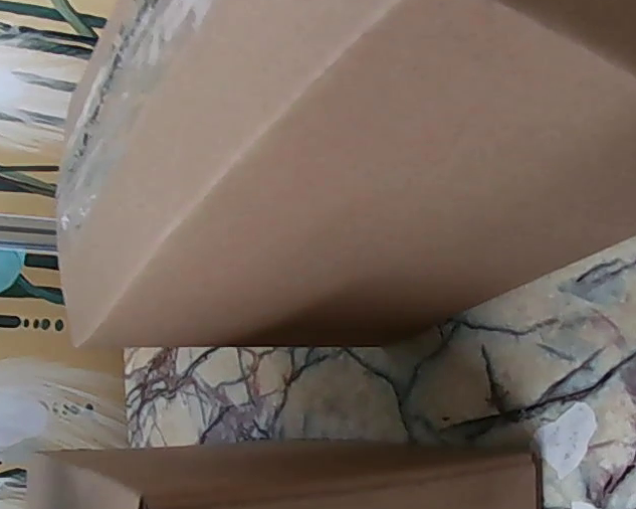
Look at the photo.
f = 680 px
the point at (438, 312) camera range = 296 mm
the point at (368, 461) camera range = 250 mm
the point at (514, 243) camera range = 223 mm
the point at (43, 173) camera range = 742 mm
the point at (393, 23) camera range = 110 mm
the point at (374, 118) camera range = 138 mm
